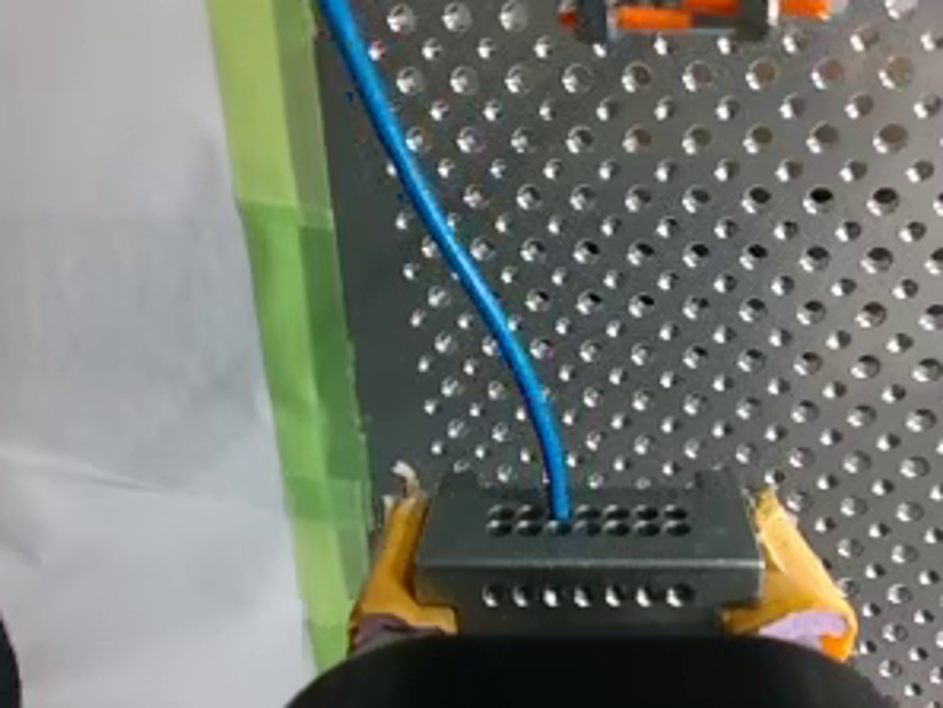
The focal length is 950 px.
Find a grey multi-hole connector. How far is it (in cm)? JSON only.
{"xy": [630, 569], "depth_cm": 11.1}
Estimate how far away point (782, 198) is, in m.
0.32
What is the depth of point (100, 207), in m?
0.40
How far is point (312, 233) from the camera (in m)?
0.37
